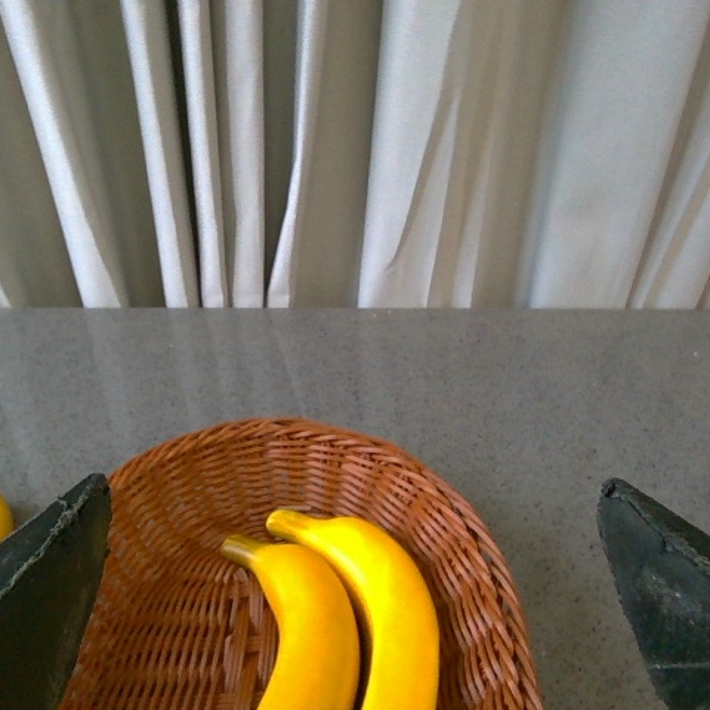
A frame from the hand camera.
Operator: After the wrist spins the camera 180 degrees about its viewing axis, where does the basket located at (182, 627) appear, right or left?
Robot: Right.
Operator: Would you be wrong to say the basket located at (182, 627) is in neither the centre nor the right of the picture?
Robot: No.
